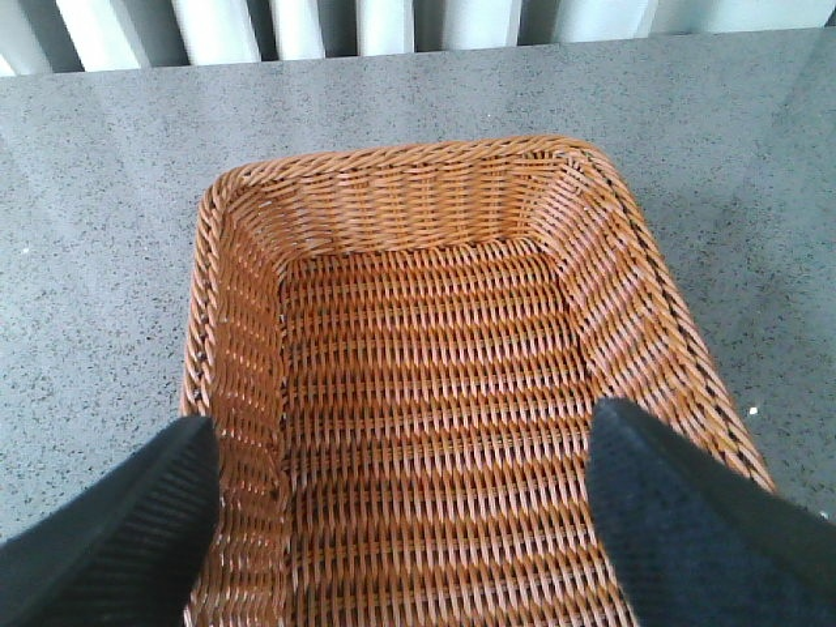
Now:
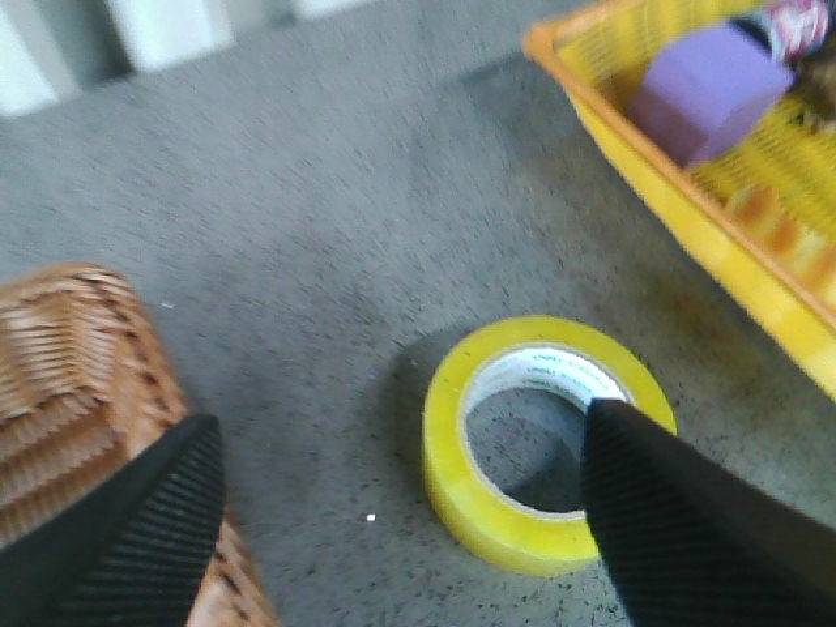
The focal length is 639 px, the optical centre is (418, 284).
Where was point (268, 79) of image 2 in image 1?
[679, 72]
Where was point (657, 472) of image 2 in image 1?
on the gripper
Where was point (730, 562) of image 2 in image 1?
on the gripper
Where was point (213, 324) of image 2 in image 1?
hidden
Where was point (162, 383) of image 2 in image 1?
[641, 228]
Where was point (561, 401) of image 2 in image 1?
out of view
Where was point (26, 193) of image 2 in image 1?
[485, 104]
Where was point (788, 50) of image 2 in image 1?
out of view
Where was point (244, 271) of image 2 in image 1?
[650, 200]
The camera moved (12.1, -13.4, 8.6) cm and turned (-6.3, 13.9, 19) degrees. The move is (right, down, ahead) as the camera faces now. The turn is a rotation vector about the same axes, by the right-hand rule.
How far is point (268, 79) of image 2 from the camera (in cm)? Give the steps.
Same point in image 1: (679, 72)
Lens distortion: small
With the camera's turn undone = (679, 72) rotated by (6.3, -13.9, -19) degrees = (430, -44)
Parallax in x = 430 - 268 = 162 px
Pixels from centre = 430 - 418 = 12 px
Depth = (focal length * move right - pixels from centre * move ahead) / parallax = (639 * 12.1 - 12 * 8.6) / 162 = (7731.9 - 103.2) / 162 = 7628.7 / 162 = 47.1 cm
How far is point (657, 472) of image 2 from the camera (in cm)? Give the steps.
Same point in image 1: it moves with the camera, so can't triangulate
Estimated depth: about 8.6 cm
